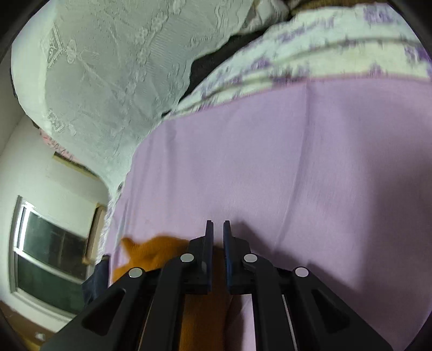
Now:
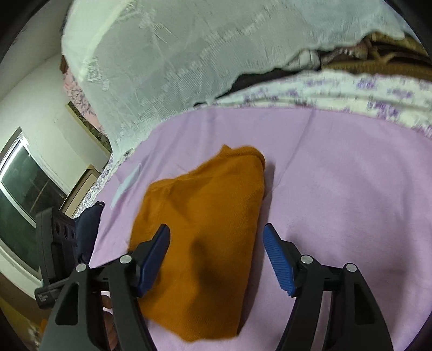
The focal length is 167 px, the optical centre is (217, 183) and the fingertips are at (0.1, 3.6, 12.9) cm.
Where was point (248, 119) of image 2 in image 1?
[209, 129]
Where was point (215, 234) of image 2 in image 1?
out of view
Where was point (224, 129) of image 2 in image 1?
[184, 153]
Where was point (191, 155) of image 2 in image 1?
[157, 201]
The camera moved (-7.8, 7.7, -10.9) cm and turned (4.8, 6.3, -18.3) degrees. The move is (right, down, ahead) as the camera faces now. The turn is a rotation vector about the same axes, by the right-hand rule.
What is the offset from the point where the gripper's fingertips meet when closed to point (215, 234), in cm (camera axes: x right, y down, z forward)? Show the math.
In image 1: out of view, so can't triangulate
Estimated depth ≈ 14.6 cm
Right of the camera = (x - centre x) × depth / focal length = (215 - 217) × 14.6 / 167 = -0.2 cm
Down from the camera = (y - centre y) × depth / focal length = (234 - 183) × 14.6 / 167 = 4.5 cm
Offset = (right, down, depth) - fingertips = (-0.2, 4.5, 14.6) - (0.1, 3.6, 12.9) = (-0.3, 0.9, 1.7) cm
Between the fingers? maybe
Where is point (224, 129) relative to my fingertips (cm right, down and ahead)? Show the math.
In image 1: (184, 153)
Lens distortion: small
Without the rotation = (184, 153) rotated by (-4.8, -6.3, 18.3) degrees = (174, 155)
Shift in x = 174 - 224 = -50 px
Pixels from centre = 174 - 217 = -43 px
Depth = (focal length × move right - pixels from centre × move ahead) / shift = (167 × (-7.8) - (-43) × (-10.9)) / (-50) = (-1302.6 - 468.7) / (-50) = -1771.3 / (-50) = 35.4 cm
Right of the camera ≈ 1.5 cm
Down from the camera ≈ -12.0 cm
Offset = (right, down, depth) - fingertips = (1.5, -12.0, 35.4) - (0.1, 3.6, 12.9) = (1.4, -15.6, 22.5) cm
Between the fingers? no
